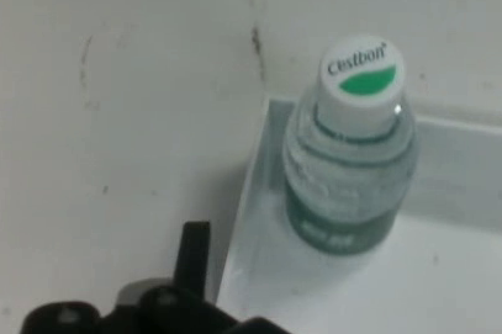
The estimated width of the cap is 0.034 m.
